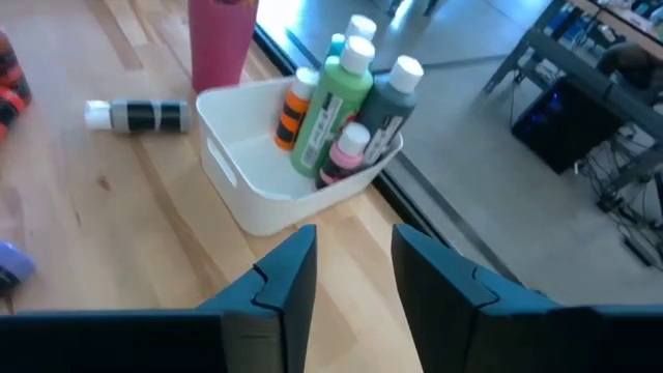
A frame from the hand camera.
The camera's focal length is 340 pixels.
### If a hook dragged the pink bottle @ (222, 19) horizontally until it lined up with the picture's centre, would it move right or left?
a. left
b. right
b.

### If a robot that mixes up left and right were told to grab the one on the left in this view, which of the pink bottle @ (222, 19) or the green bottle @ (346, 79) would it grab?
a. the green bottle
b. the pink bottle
a.

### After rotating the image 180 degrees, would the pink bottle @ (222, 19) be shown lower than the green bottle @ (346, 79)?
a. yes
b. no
a.

